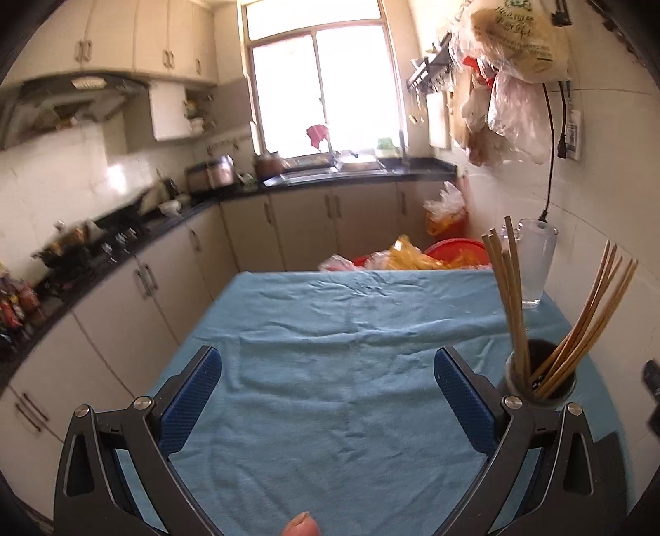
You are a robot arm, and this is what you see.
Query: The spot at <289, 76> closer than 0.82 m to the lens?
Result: No
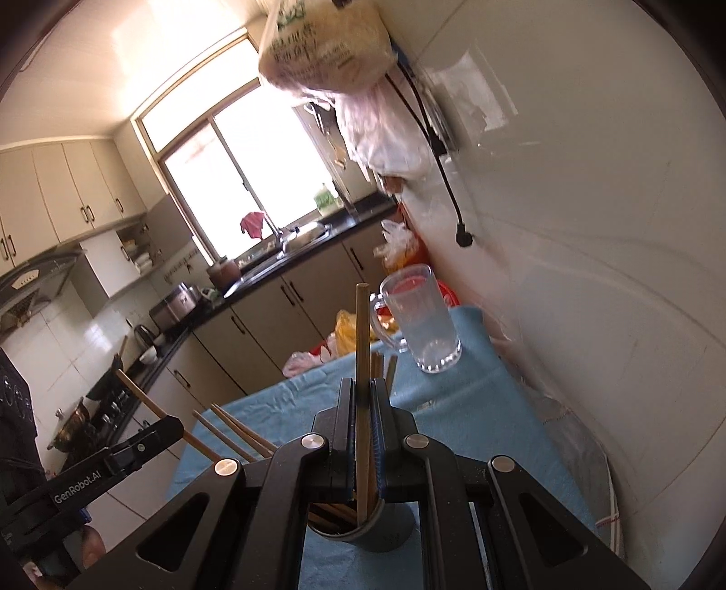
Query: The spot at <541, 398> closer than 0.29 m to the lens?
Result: No
